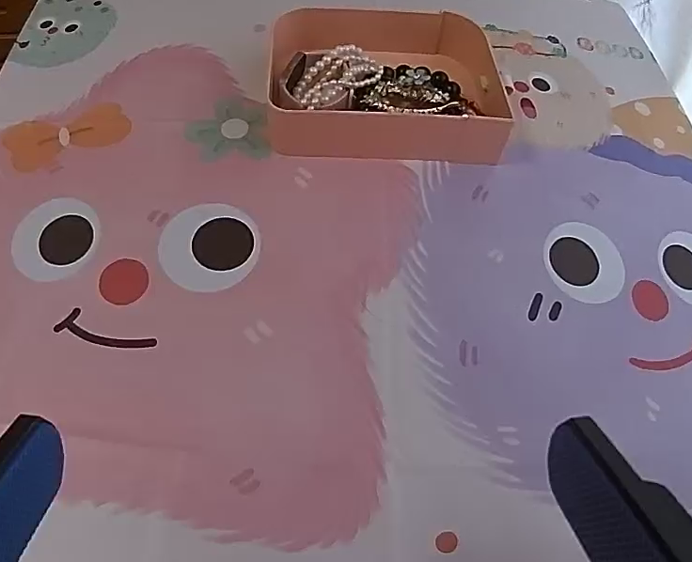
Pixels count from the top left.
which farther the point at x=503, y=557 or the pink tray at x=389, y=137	pink tray at x=389, y=137
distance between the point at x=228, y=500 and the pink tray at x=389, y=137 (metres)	0.27
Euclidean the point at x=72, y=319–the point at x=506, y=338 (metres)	0.28
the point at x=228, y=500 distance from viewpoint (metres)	0.30
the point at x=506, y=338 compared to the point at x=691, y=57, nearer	point at x=506, y=338
